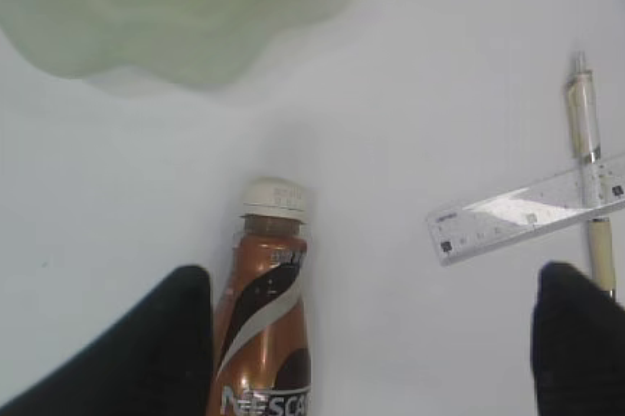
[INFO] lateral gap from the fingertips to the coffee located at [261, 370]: 4.9 centimeters left
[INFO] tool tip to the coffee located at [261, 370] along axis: 16.3 centimeters
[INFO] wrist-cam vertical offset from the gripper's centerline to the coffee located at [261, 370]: 14.8 centimeters down
